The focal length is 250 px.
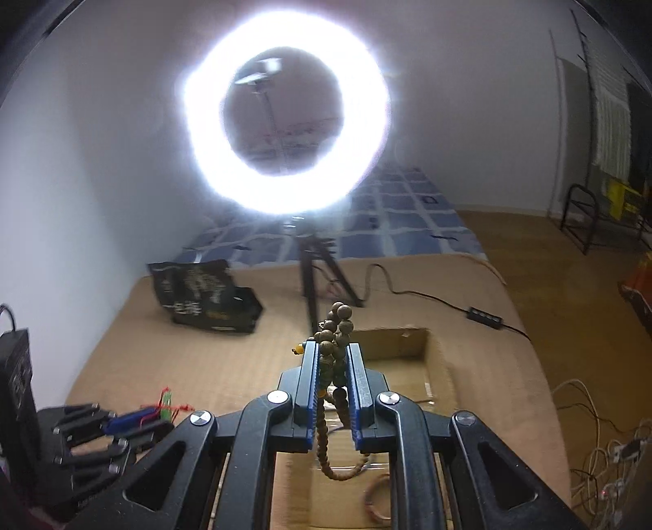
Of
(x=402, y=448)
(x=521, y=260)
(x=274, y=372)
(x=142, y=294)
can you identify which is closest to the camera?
(x=402, y=448)

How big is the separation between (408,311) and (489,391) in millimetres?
205

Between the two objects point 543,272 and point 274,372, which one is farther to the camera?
point 543,272

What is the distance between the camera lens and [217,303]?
1.364 ft

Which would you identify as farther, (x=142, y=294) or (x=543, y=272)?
(x=543, y=272)

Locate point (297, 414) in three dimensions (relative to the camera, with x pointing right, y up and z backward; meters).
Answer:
(-0.010, -0.042, -0.072)

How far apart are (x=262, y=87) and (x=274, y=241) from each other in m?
0.532

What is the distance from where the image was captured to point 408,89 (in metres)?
1.072

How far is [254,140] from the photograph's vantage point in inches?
11.15

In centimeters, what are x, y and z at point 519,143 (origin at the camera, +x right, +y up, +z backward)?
(127.7, 93.2, -110.6)

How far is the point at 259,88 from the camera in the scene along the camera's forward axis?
0.224 meters

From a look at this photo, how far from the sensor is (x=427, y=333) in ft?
1.028

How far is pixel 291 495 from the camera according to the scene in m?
0.214

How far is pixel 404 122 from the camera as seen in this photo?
3.974 feet

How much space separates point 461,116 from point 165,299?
1.695 metres

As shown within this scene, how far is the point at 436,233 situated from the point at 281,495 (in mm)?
694

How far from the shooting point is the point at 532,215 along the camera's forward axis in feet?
4.499

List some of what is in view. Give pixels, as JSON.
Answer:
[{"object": "long wooden bead necklace", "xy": [338, 326]}]
